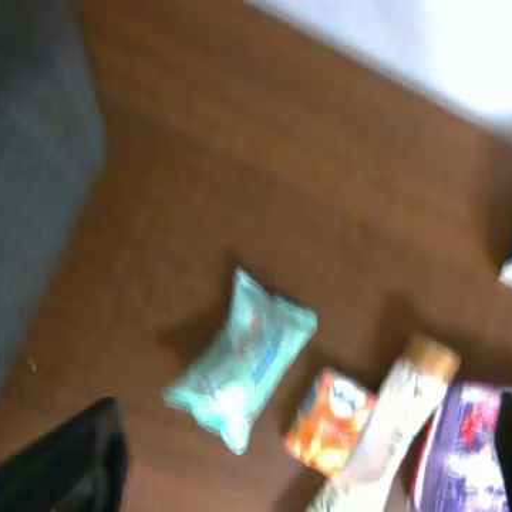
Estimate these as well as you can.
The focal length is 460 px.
**Question:** Project the centers of the orange packet at (337, 404) and the silvery blue packet at (224, 388) onto the image's horizontal axis. Which end of the resulting interval, left or right, comes from the silvery blue packet at (224, 388)?
[A] left [B] right
**Answer:** [A] left

**Question:** So that the arms' paths don't cross, which object should the left-hand arm in the image handle, the silvery blue packet at (224, 388) or the orange packet at (337, 404)?
[A] the orange packet [B] the silvery blue packet
**Answer:** [B] the silvery blue packet

